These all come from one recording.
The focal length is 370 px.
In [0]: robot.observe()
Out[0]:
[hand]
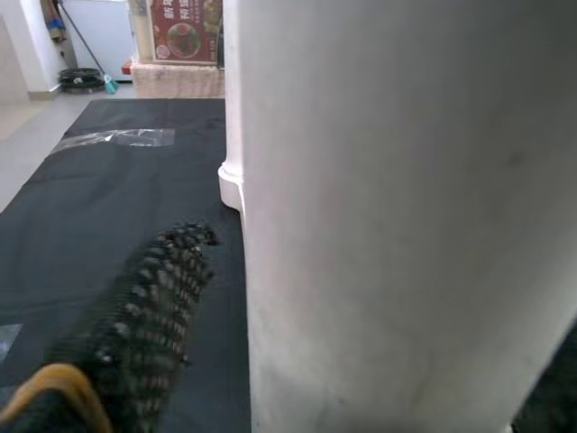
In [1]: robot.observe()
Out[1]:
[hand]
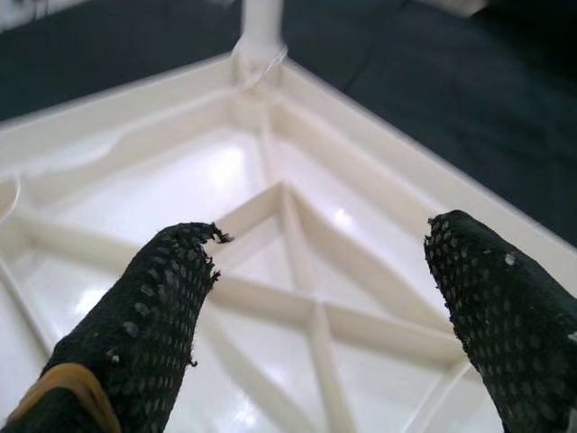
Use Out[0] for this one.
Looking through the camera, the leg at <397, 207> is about 53 mm away.
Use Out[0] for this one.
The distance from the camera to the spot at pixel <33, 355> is 238 mm.
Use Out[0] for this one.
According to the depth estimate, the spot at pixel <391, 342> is 61 mm from the camera.
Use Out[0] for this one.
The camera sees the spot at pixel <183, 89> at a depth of 1109 mm.
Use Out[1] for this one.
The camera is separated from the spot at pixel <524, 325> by 63 mm.
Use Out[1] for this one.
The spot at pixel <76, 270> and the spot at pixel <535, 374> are 197 mm apart.
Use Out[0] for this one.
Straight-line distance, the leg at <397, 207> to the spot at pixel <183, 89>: 1167 mm.
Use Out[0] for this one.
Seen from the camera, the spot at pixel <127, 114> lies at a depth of 659 mm.
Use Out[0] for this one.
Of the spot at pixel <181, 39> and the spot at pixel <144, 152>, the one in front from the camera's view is the spot at pixel <144, 152>.
